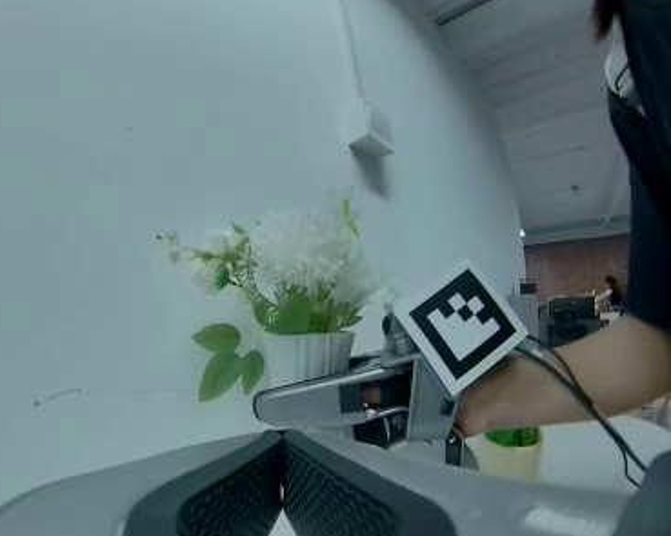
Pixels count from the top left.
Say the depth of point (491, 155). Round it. ~1.21 metres
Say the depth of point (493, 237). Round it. ~1.01 metres
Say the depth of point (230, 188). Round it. ~0.31 metres
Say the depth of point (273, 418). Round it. ~0.17 metres
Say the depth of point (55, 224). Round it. ~0.18 metres
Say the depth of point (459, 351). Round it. ~0.16 metres
